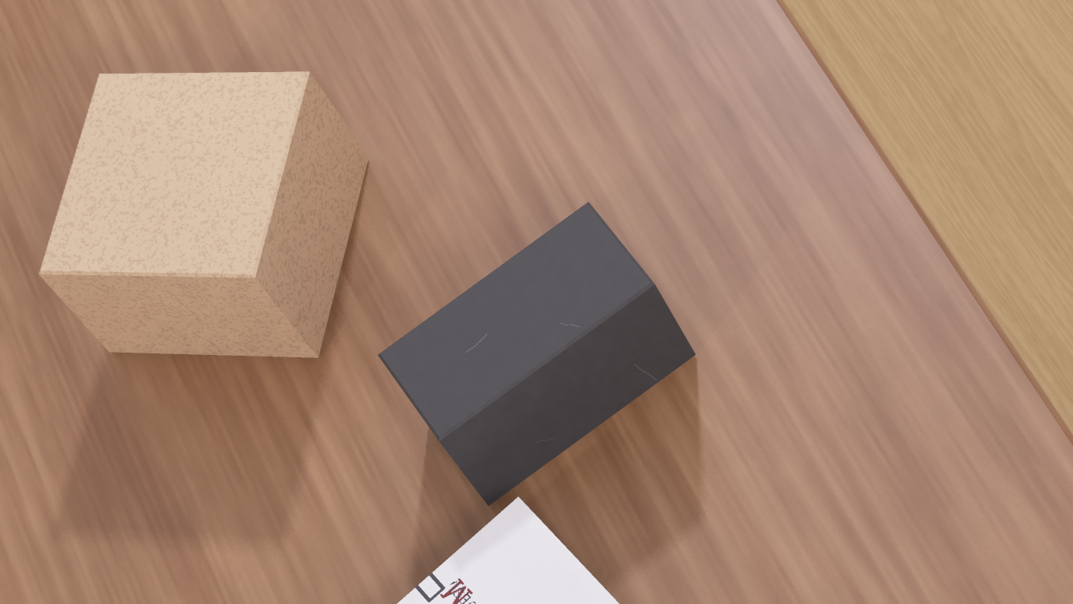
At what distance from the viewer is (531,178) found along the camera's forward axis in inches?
37.61

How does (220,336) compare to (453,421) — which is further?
(220,336)

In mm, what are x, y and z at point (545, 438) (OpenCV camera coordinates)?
(3, 39, 893)

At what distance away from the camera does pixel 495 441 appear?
88.1 centimetres

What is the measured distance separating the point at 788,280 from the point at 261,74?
17.2 centimetres

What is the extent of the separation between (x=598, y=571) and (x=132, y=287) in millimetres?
166

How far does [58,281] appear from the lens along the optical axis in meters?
0.93

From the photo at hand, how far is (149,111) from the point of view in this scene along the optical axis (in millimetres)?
949

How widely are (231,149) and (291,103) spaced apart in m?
0.02

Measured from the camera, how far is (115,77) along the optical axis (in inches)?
37.81

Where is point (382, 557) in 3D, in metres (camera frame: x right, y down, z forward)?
(-0.045, 0.074, 0.906)

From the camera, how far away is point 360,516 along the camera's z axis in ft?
3.00

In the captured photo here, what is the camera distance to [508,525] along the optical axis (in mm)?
873

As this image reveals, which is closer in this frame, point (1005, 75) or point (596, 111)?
point (596, 111)

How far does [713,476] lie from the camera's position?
88.4cm

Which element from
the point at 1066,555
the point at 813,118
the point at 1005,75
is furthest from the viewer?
the point at 1005,75

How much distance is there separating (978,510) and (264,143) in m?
0.24
